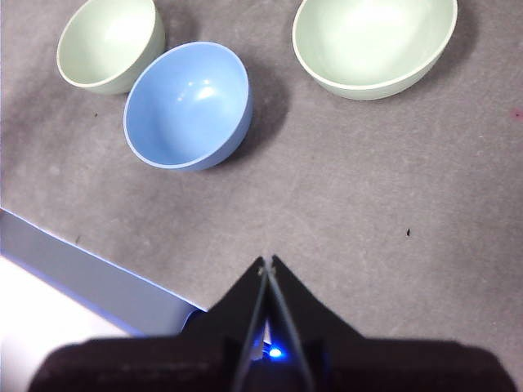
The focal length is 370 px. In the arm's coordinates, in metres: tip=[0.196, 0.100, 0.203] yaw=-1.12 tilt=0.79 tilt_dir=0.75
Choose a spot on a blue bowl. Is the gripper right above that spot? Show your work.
Blue bowl: at (186, 105)
Going straight down, the gripper lands at: (333, 308)
Error right in the image ~ -0.151 m
Error up in the image ~ 0.221 m
Image right, in the arm's axes = (cos(yaw), sin(yaw)) = (cos(-1.12), sin(-1.12)) = (0.436, -0.900)
Image up, in the arm's axes = (-sin(yaw), cos(yaw)) = (0.900, 0.436)
Move = error right * image right + error up * image up = -0.151 * (0.436, -0.900) + 0.221 * (0.900, 0.436) = (0.133, 0.232) m
Goal = tip + move = (0.196, 0.100) + (0.133, 0.232) = (0.329, 0.332) m
Distance to move = sqrt(0.133**2 + 0.232**2) = 0.267 m
Lined up (within 0.02 m)? 0.267 >= 0.02, so no
